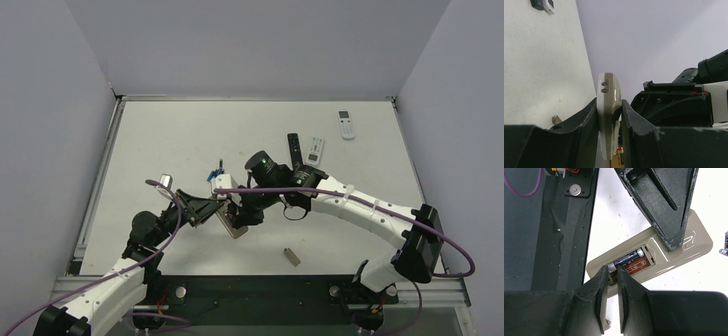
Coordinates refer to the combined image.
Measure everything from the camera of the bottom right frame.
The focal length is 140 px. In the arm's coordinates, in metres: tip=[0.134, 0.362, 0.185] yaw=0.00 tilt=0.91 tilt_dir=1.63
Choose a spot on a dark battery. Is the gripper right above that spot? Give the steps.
Dark battery: pixel (628, 261)
Spot straight below the gripper: (612, 268)
Offset right in the image ≈ 0.017 m
Offset up in the image ≈ 0.008 m
Image right, in the arm's axes = (cos(yaw), sin(yaw)) = (cos(0.00), sin(0.00)) = (1.000, 0.000)
Image up, in the arm's axes = (-sin(yaw), cos(yaw)) = (0.000, 1.000)
Move = offset right · image right + offset up · image up = 0.017 · (1.000, 0.000) + 0.008 · (0.000, 1.000) = (0.017, 0.008) m
Goal = tip + move = (0.134, 0.362) + (0.017, 0.008) = (0.151, 0.370) m
Distance to move = √(0.017² + 0.008²) = 0.019 m
Lined up (within 0.02 m)? 0.019 < 0.02, so yes
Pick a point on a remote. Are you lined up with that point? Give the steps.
Remote: pixel (694, 239)
Spot straight below the gripper: (612, 268)
Offset right in the image ≈ 0.077 m
Offset up in the image ≈ 0.028 m
Image right, in the arm's axes = (cos(yaw), sin(yaw)) = (cos(0.00), sin(0.00)) = (1.000, 0.000)
Image up, in the arm's axes = (-sin(yaw), cos(yaw)) = (0.000, 1.000)
Move = offset right · image right + offset up · image up = 0.077 · (1.000, 0.000) + 0.028 · (0.000, 1.000) = (0.077, 0.028) m
Goal = tip + move = (0.134, 0.362) + (0.077, 0.028) = (0.211, 0.390) m
Distance to move = √(0.077² + 0.028²) = 0.082 m
Lined up (within 0.02 m)? 0.082 ≥ 0.02, so no
